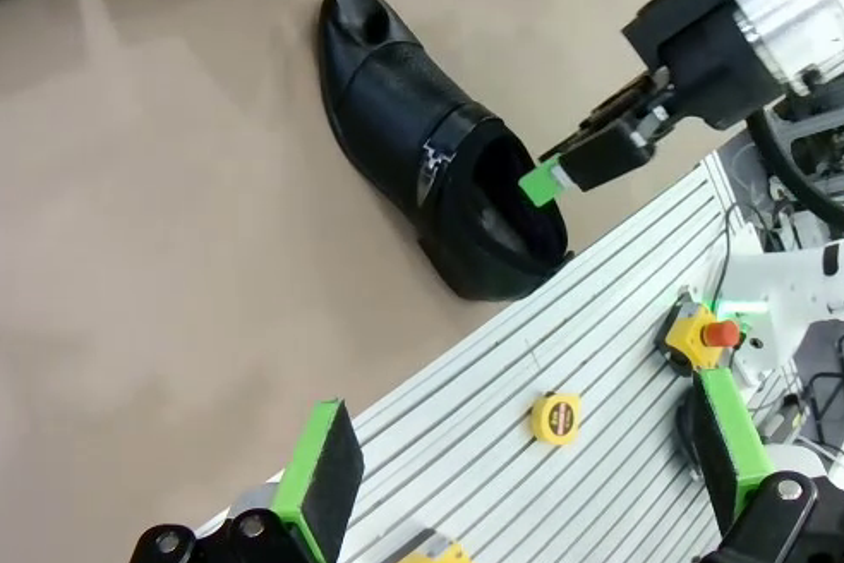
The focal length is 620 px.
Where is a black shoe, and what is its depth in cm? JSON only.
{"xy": [414, 138], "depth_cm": 42.0}
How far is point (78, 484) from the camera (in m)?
0.291
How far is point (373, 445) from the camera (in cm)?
57.2
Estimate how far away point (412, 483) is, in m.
0.590
